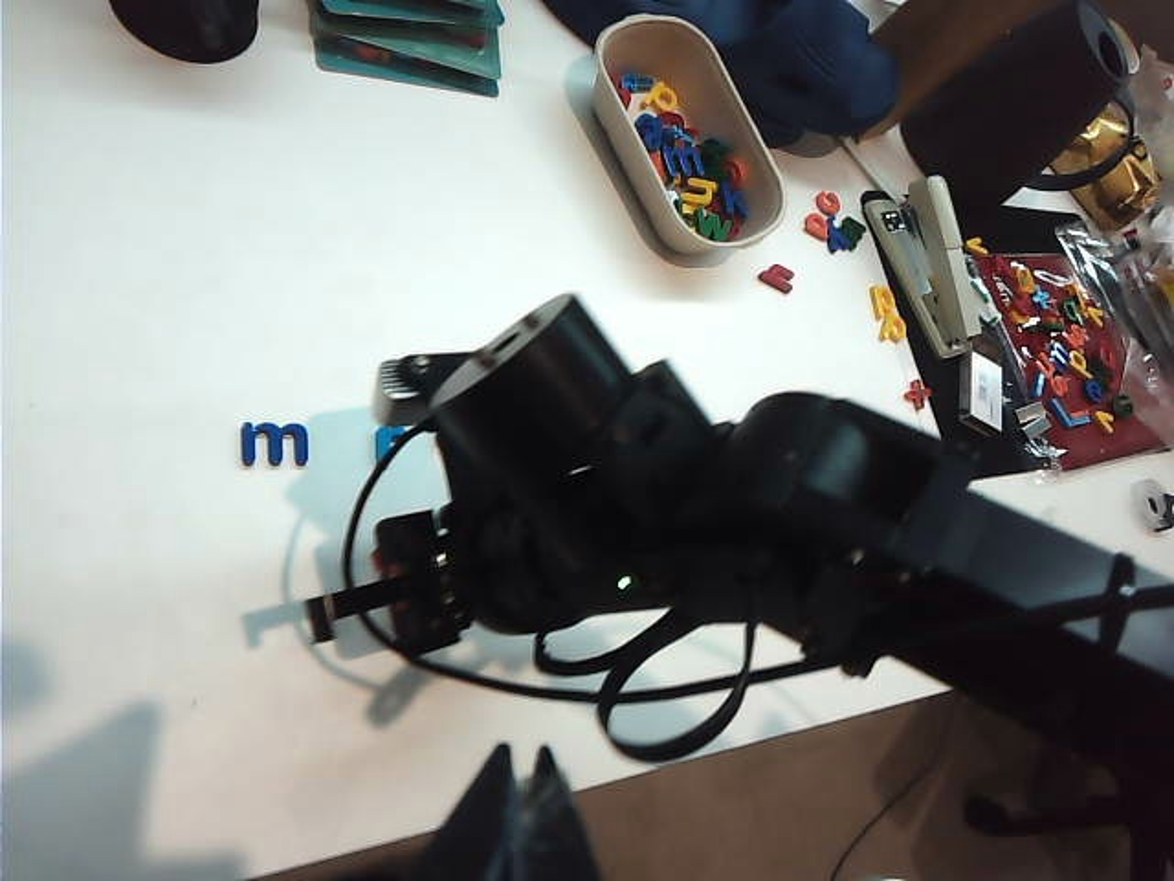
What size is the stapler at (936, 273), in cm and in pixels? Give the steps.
Actual size ≈ 14.6 cm
Endpoints: (906, 202), (968, 349)
Apparent size = sqrt((968 - 906)^2 + (349 - 202)^2) = 160 px
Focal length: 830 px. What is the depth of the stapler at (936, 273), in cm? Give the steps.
Distance = focal length * actual size / apparent size = 830 * 14.6 / 160 = 75.7 cm
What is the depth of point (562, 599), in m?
0.303
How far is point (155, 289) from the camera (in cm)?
45.7
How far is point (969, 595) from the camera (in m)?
0.214
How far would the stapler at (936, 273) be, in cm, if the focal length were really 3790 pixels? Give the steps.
Distance = focal length * actual size / apparent size = 3790 * 14.6 / 160 = 345.8 cm
